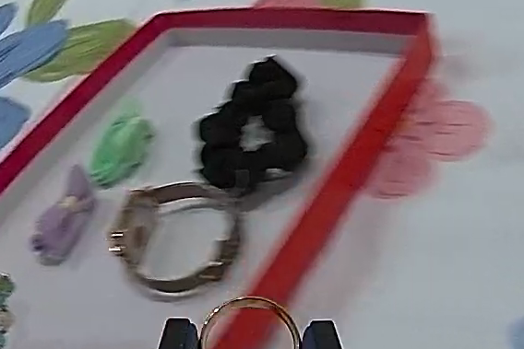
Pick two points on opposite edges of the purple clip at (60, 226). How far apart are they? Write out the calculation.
Physical size ≈ 5.2 cm
Edge pixels: (38, 261), (90, 182)
Size in pixels = sqrt((90 - 38)^2 + (261 - 182)^2) = 95 px
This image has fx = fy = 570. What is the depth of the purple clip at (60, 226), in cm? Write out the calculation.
Distance = focal length * physical size / size in pixels = 570 * 5.2 / 95 = 31.2 cm
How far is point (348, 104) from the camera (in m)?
0.29
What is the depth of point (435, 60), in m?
0.29
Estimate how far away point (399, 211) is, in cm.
23.4
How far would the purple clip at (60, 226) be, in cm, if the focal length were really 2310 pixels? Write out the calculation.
Distance = focal length * physical size / size in pixels = 2310 * 5.2 / 95 = 126.4 cm
